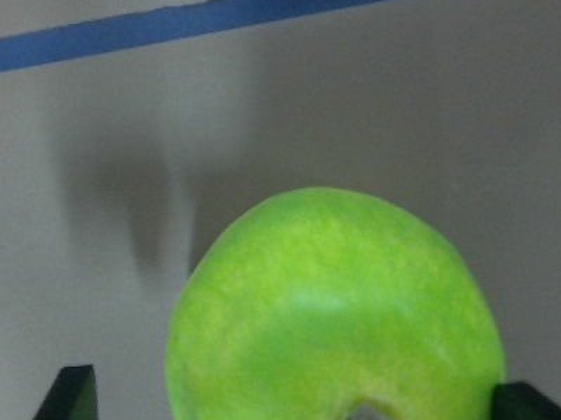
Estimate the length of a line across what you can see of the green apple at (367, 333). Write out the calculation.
Actual size ≈ 7.3 cm
Edge pixels: (169, 333), (497, 333)
Apparent size = 497 - 169 = 328 px
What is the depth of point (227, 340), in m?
0.136
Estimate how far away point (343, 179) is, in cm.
18.9
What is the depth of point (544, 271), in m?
0.189
